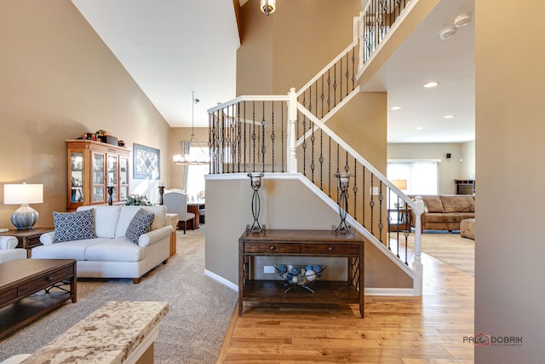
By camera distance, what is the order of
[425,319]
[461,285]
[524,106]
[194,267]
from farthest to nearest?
[194,267] > [461,285] > [425,319] > [524,106]

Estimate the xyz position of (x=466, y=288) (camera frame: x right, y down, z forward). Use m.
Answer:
(2.46, 1.35, 3.35)

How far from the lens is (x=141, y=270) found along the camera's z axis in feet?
11.4

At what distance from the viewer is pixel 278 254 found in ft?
8.71

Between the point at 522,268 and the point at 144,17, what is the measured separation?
6.28 m

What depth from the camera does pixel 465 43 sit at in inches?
103

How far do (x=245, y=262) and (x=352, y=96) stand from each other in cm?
302

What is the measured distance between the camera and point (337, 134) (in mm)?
4316

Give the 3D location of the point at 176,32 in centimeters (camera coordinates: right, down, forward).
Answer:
(-192, -299, 530)

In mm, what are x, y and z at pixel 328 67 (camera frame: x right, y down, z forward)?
(951, -1945, 4504)

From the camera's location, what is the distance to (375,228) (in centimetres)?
425

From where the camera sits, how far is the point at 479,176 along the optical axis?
1.46 metres

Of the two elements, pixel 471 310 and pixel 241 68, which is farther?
pixel 241 68

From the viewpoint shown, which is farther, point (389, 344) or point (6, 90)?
point (6, 90)

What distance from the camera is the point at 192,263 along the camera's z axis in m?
4.28

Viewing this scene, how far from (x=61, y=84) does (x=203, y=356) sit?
17.7ft

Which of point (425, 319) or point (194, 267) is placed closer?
point (425, 319)

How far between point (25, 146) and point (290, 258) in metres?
4.58

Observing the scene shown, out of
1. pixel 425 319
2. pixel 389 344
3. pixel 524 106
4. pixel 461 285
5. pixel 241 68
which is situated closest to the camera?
pixel 524 106

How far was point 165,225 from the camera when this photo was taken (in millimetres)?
4340

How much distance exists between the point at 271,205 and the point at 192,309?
4.55 feet

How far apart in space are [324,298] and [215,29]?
5.02 meters

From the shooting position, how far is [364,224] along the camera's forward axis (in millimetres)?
4035
